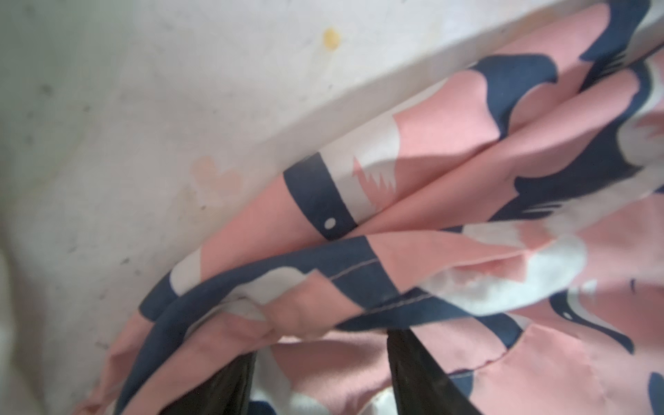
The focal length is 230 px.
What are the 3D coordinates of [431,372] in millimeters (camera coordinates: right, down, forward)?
(30, 45, 66)

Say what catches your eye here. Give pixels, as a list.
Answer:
- navy buttoned cuff [320,201]

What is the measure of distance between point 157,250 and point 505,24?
15.2 cm

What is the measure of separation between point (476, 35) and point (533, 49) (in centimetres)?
1.9

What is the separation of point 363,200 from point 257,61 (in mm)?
56

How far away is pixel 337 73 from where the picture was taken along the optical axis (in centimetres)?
8.2

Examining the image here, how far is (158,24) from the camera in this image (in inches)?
2.69

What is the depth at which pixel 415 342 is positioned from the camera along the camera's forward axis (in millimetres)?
80

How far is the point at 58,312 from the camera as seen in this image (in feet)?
0.264

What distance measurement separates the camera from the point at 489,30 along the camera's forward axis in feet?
0.292

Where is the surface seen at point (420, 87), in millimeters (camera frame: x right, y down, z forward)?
(37, -40, 89)

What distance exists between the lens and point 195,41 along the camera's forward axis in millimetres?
71

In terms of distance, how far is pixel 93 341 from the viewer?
0.280 ft

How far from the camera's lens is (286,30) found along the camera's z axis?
7.6 cm

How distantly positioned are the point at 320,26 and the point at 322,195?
0.173ft
